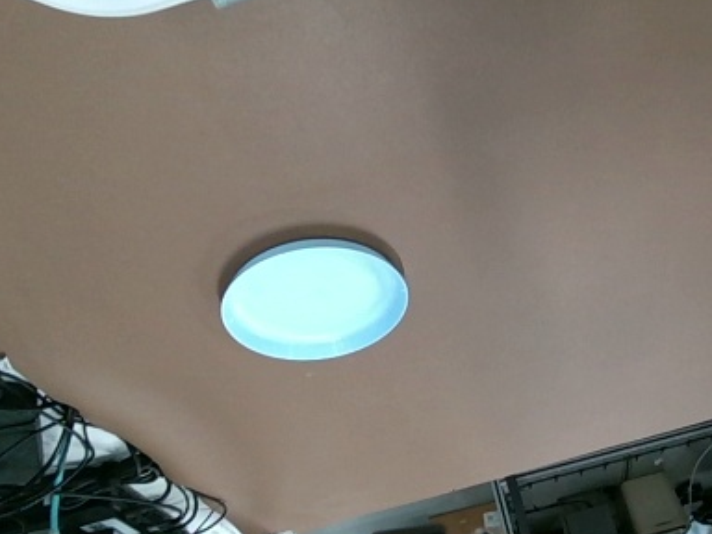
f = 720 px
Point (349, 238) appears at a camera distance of 69.1 cm.
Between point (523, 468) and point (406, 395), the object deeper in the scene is point (523, 468).
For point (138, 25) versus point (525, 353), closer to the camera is point (138, 25).
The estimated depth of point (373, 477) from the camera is 113.9 cm.
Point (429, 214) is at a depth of 67.9 cm.
